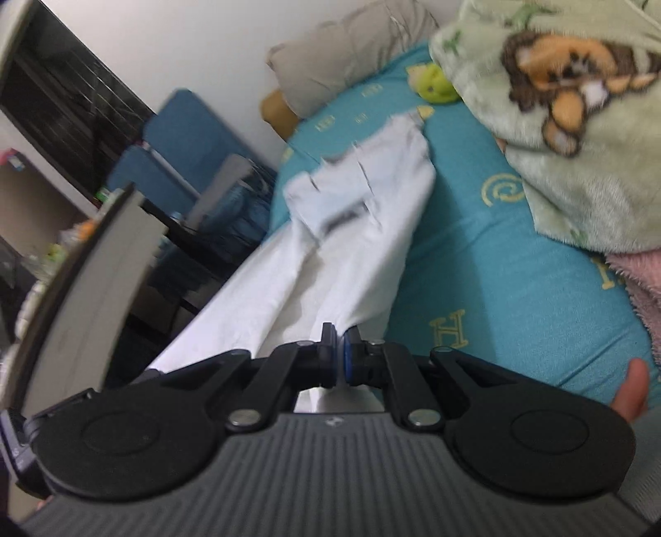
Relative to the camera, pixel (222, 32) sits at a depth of 102.4 cm.
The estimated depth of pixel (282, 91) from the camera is 111.9 cm.
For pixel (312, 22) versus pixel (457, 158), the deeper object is pixel (312, 22).
